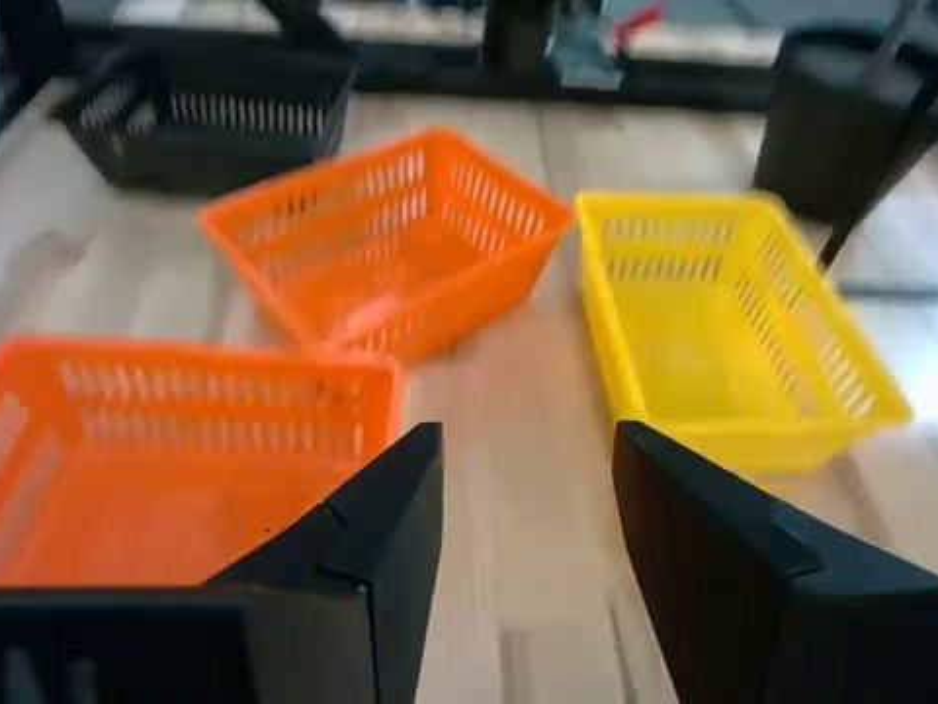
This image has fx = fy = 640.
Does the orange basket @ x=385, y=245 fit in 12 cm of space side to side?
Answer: no
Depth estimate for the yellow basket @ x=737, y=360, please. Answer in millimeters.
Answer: about 339 mm
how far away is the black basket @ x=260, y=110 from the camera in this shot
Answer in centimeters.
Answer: about 44.1 cm
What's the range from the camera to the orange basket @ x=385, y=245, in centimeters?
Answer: about 37.6 cm
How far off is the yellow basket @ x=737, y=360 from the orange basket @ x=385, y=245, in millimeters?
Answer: about 206 mm
